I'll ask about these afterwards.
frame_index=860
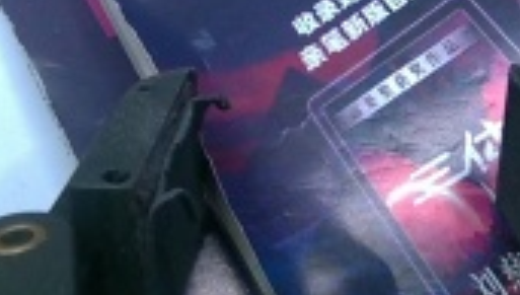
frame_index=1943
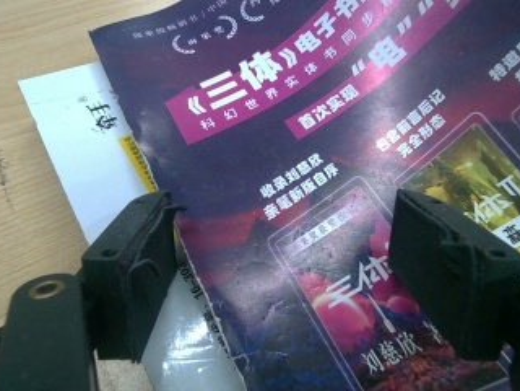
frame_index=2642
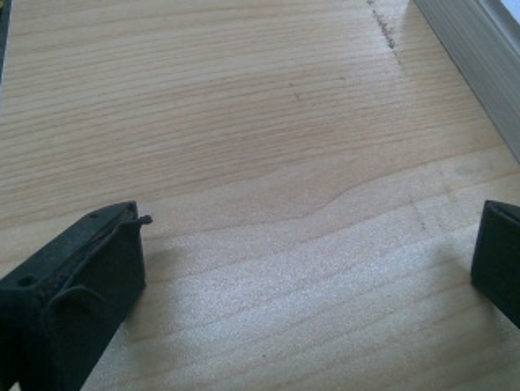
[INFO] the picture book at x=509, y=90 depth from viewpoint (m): 0.110
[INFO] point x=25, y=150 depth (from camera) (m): 0.121
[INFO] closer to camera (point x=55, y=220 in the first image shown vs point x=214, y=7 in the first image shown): point x=55, y=220 in the first image shown
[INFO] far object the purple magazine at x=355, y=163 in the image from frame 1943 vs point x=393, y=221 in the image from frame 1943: purple magazine at x=355, y=163 in the image from frame 1943
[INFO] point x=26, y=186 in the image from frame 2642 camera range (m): 0.115
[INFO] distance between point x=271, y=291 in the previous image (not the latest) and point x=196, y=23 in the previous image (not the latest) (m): 0.124
